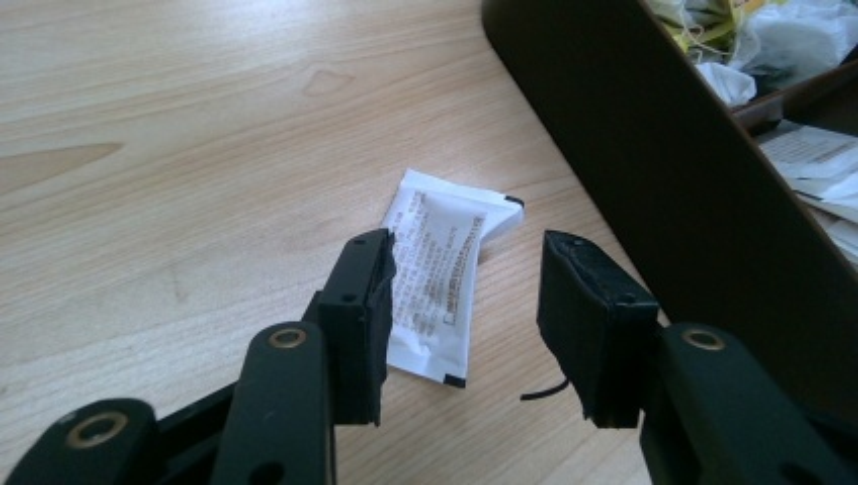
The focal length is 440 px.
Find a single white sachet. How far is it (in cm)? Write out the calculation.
Pixel: (438, 273)
Edge pixels: (402, 368), (463, 186)
Span in the image = sqrt((463 - 402)^2 + (368 - 186)^2) = 192 px
Real span ≈ 6.5 cm
Depth = focal length * real span / span in the image = 440 * 6.5 / 192 = 14.9 cm
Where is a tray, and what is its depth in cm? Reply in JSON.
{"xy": [628, 130], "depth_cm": 15.3}
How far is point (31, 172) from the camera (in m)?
0.135
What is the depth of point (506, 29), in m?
0.188
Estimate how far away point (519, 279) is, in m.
0.161
